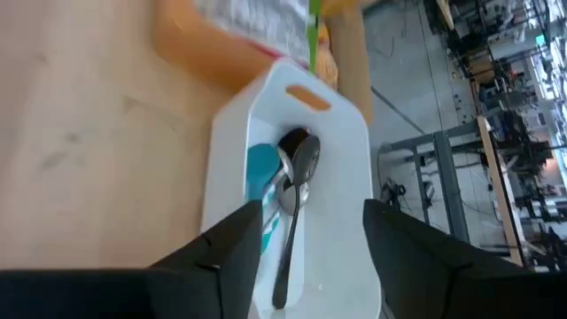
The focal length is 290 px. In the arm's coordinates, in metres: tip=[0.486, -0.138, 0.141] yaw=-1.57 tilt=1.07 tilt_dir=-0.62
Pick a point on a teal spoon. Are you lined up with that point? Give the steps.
Teal spoon: at (258, 174)
Where the gripper would land, going straight down: (155, 244)
Offset right in the picture ≈ 0.055 m
Offset up in the picture ≈ 0.057 m
Picture right, in the arm's axes = (cos(yaw), sin(yaw)) = (cos(-1.57), sin(-1.57)) = (0.001, -1.000)
Picture up, in the arm's axes = (-sin(yaw), cos(yaw)) = (1.000, 0.001)
Move = offset right * picture right + offset up * picture up = 0.055 * (0.001, -1.000) + 0.057 * (1.000, 0.001) = (0.057, -0.055) m
Target = tip + move = (0.486, -0.138) + (0.057, -0.055) = (0.543, -0.193) m
Distance to move = sqrt(0.057^2 + (-0.055)^2) = 0.079 m
Lined up (within 0.02 m)? 0.079 >= 0.02, so no
